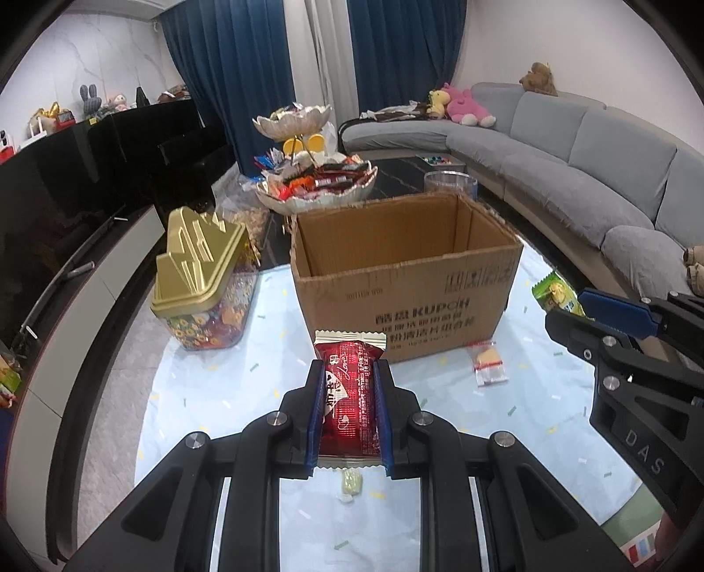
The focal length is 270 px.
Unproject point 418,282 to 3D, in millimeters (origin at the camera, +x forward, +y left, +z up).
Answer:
(236, -62, 15)

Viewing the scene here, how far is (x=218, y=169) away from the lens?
188.4cm

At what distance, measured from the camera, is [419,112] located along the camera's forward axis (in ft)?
5.929

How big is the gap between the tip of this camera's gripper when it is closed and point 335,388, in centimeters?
2.5

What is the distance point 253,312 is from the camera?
1.389ft

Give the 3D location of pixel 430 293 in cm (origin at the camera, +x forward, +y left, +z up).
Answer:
(24.8, -7.7, 0.6)

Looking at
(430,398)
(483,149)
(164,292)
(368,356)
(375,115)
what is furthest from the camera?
(375,115)

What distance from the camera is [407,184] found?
778 millimetres

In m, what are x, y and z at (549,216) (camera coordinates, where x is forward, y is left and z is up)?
(0.884, -0.860, 0.355)

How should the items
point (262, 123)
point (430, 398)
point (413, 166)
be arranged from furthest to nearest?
point (413, 166) > point (262, 123) > point (430, 398)

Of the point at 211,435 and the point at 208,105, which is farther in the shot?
the point at 208,105

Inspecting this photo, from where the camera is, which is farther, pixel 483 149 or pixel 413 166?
pixel 483 149

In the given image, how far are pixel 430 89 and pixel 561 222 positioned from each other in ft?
7.113

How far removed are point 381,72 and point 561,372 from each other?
9.140 feet

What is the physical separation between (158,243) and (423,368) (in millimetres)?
1686

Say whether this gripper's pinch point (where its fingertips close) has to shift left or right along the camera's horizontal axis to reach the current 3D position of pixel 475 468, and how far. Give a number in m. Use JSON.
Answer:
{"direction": "right", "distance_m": 0.036}

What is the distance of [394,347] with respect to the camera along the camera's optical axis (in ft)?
0.980

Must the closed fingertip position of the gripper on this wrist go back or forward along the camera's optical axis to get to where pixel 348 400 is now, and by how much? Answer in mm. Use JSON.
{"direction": "back", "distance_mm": 28}

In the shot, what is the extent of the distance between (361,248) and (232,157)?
8.246 ft

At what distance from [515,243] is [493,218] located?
0.049 m

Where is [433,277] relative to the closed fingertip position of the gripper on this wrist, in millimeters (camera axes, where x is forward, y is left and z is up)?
(105, -76, 54)

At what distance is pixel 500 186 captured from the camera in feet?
3.964

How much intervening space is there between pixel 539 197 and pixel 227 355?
47.86 inches

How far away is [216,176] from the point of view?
6.074ft

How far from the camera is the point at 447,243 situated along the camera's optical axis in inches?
15.15

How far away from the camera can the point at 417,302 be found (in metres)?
0.254

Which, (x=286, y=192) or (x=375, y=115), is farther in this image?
(x=375, y=115)
